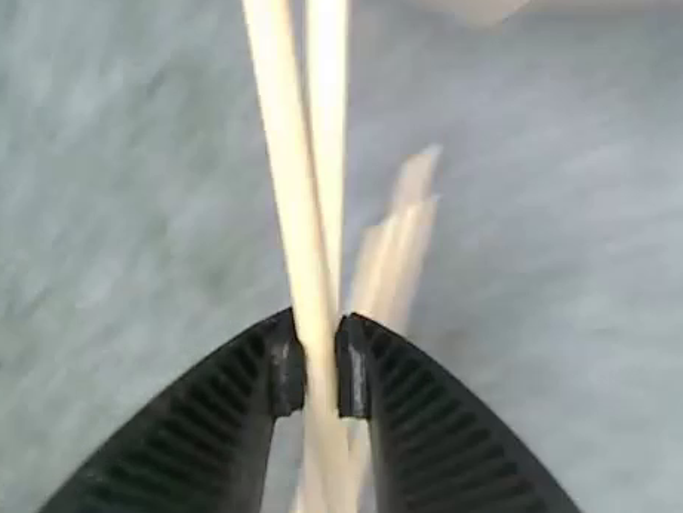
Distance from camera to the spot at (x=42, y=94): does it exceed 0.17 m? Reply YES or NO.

YES

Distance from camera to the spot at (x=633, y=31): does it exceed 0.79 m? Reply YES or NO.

NO

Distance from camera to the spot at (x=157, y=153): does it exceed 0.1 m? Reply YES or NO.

YES

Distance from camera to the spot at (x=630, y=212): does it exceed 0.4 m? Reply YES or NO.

NO

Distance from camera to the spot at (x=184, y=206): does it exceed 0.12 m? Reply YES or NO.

YES

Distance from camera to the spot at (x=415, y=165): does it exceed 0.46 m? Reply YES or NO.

NO

